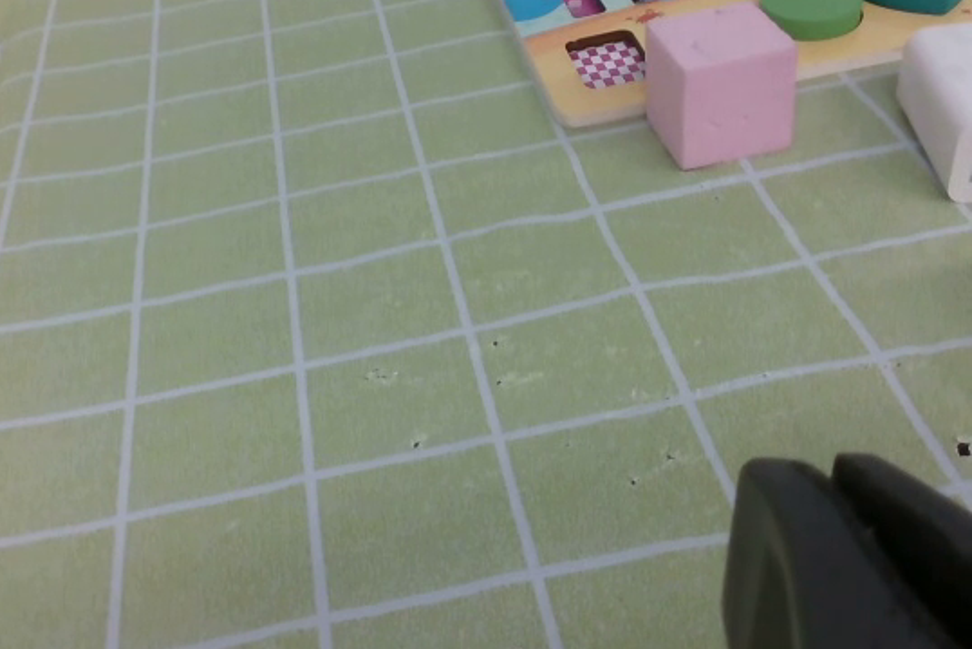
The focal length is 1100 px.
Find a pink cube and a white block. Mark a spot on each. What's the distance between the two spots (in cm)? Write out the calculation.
Pink cube: pixel (721, 65), depth ≈ 32.8 cm
White block: pixel (933, 89), depth ≈ 32.4 cm
Offset in the image plane ≈ 6.1 cm
Depth offset = 32.8 - 32.4 = 0.4 cm
Straight-line distance = √(offset in the image plane² + depth offset²) = √(6.1² + 0.4²) = 6.1 cm
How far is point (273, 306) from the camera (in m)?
0.33
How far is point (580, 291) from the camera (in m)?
0.32
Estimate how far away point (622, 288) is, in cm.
31.4
